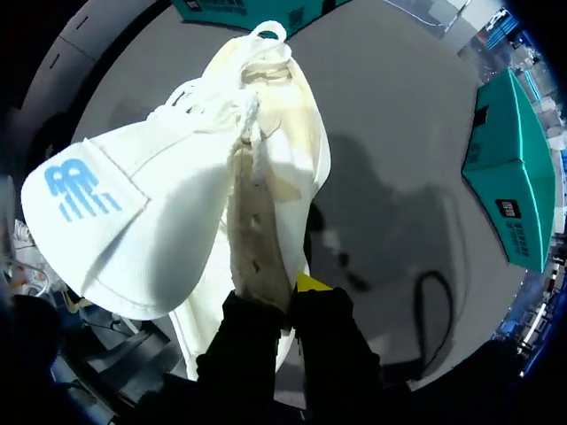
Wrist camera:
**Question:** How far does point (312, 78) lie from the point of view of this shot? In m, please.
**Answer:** About 0.245 m from the camera.

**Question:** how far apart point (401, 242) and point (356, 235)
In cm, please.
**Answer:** They're about 7.4 cm apart.

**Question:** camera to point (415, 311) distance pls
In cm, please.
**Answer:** The depth is 22.8 cm.

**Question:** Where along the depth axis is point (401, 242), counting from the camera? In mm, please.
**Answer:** I'd say 233 mm.

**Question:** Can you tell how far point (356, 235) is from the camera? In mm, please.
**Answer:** It's 240 mm away.

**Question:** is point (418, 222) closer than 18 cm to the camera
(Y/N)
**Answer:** N.

